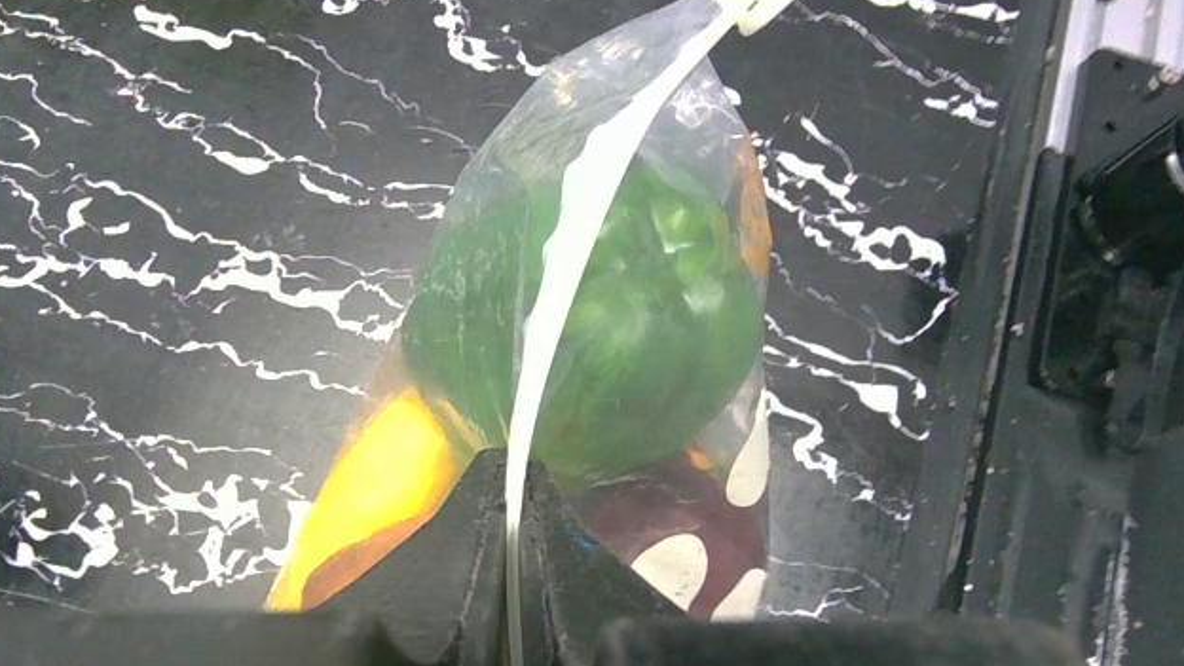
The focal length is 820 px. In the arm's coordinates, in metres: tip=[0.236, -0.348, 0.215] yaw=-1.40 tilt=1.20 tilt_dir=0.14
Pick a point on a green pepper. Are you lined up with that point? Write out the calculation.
Green pepper: pixel (659, 350)
Spot straight below the gripper: (511, 473)
Gap right in the picture ~ 0.024 m
Gap up in the picture ~ 0.018 m
Picture right, in the arm's axes = (cos(yaw), sin(yaw)) = (cos(-1.40), sin(-1.40)) = (0.170, -0.985)
Picture up, in the arm's axes = (-sin(yaw), cos(yaw)) = (0.985, 0.170)
Move = gap right * picture right + gap up * picture up = 0.024 * (0.170, -0.985) + 0.018 * (0.985, 0.170) = (0.022, -0.021) m
New position = tip + move = (0.236, -0.348) + (0.022, -0.021) = (0.258, -0.369) m
Distance to move = sqrt(0.022**2 + (-0.021)**2) = 0.030 m
Lined up (within 0.02 m)? 0.030 >= 0.02, so no
